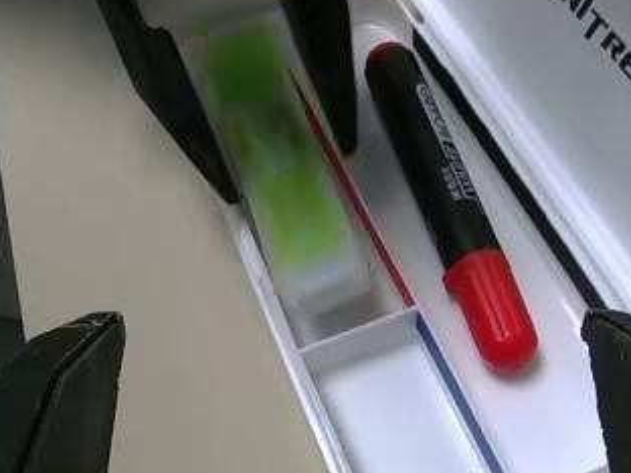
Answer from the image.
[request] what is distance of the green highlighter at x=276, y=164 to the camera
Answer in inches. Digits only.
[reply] 9.2
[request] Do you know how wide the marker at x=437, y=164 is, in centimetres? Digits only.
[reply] 1.6
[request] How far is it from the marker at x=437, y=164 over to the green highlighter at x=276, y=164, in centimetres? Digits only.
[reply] 4.9
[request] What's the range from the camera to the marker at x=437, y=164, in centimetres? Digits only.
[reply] 24.1
